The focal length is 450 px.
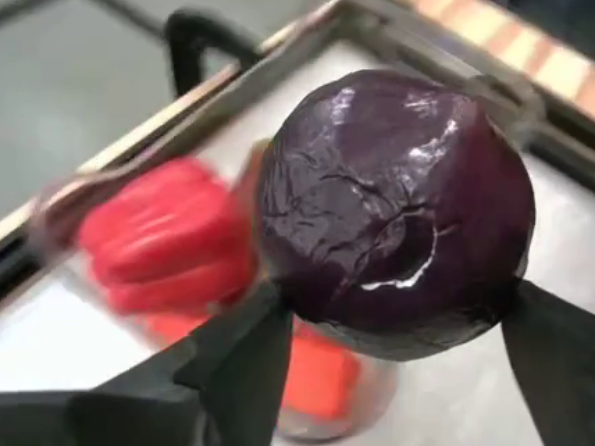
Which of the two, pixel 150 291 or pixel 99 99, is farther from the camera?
pixel 99 99

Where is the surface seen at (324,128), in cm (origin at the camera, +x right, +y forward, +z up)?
(0.6, 9.3, 1.9)

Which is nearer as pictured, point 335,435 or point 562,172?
point 335,435

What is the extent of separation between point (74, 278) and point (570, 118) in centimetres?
42.3

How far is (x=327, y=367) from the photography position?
0.716 feet

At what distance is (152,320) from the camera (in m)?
0.27

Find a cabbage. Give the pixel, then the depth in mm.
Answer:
[392,213], 84 mm

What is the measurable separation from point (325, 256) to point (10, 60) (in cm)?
186.0

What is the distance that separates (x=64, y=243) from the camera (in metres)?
0.31

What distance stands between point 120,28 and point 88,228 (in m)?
1.75

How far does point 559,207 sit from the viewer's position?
1.165 feet

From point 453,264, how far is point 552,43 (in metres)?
0.50

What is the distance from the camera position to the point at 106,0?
70.75 inches

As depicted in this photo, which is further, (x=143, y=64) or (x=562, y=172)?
(x=143, y=64)

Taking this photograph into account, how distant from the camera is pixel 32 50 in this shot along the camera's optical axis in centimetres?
163.2

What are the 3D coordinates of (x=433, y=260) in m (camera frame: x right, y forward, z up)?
(0.026, 0.083, -0.007)

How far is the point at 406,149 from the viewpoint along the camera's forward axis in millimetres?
86

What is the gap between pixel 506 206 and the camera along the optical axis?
8.5cm
